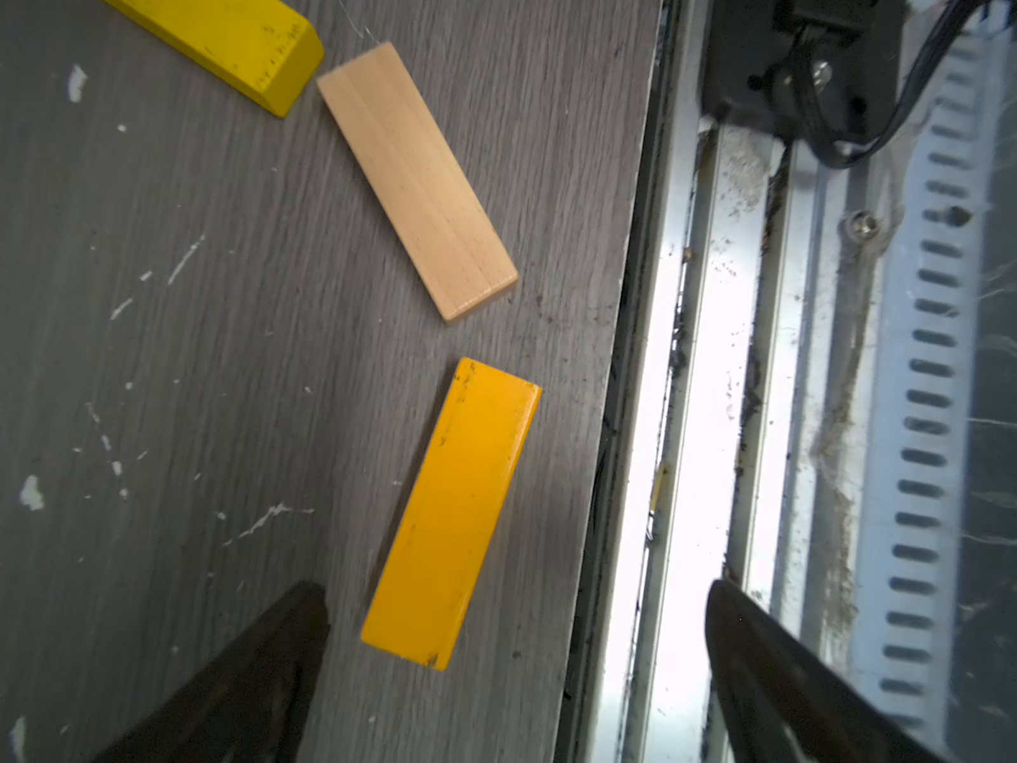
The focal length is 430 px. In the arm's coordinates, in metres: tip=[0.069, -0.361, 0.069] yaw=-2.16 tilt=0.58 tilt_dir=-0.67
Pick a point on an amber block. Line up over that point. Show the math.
Amber block: at (452, 515)
Spot straight below the gripper: (495, 535)
Error right in the picture ≈ -0.014 m
Error up in the picture ≈ 0.011 m
Picture right, in the arm's axes = (cos(yaw), sin(yaw)) = (cos(-2.16), sin(-2.16)) = (-0.556, -0.831)
Picture up, in the arm's axes = (-sin(yaw), cos(yaw)) = (0.831, -0.556)
Move = error right * picture right + error up * picture up = -0.014 * (-0.556, -0.831) + 0.011 * (0.831, -0.556) = (0.017, 0.006) m
Target = tip + move = (0.069, -0.361) + (0.017, 0.006) = (0.086, -0.355) m
Length of the move = sqrt(0.017^2 + 0.006^2) = 0.018 m
Lined up to begin with (within 0.02 m)? 0.018 < 0.02, so yes
